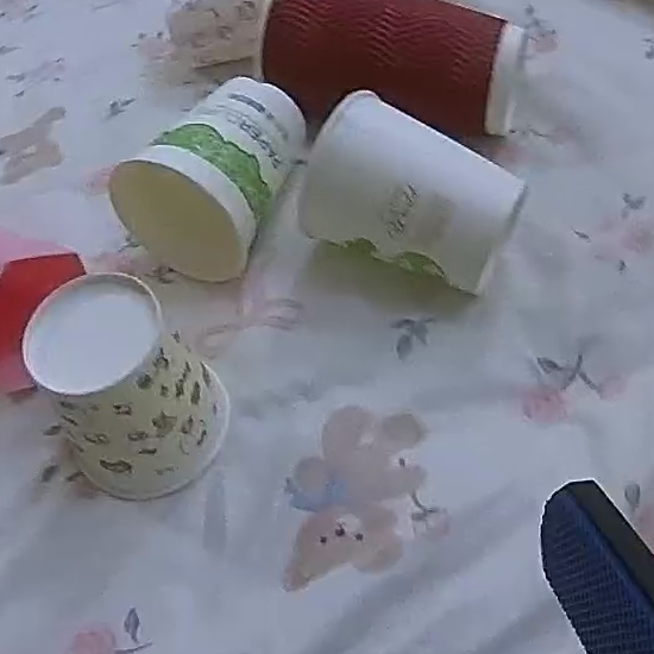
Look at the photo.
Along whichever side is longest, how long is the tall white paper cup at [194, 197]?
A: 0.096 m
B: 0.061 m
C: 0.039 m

A

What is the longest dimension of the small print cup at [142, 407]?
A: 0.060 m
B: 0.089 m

B

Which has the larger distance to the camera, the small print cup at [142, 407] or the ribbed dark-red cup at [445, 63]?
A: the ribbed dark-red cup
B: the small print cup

A

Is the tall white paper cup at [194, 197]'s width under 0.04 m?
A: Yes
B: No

B

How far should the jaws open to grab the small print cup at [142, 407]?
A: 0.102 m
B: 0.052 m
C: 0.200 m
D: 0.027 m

B

